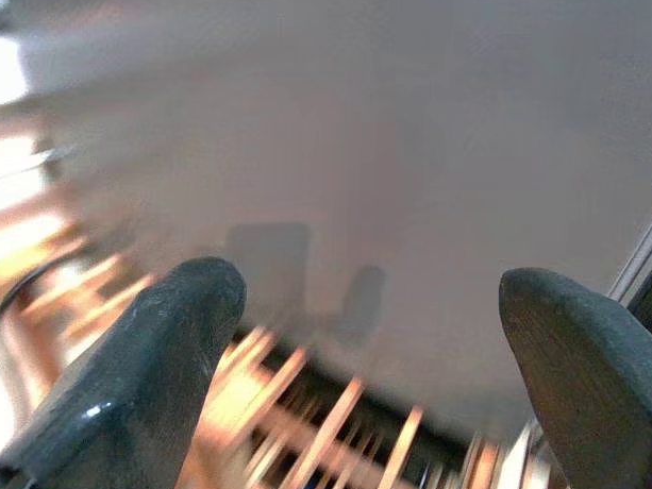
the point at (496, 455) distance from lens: 9.6 inches.
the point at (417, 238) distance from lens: 7.9 inches.
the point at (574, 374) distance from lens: 2.8 inches.
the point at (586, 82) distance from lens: 5.4 inches.
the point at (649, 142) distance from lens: 5.4 inches.
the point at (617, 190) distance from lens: 5.9 inches.
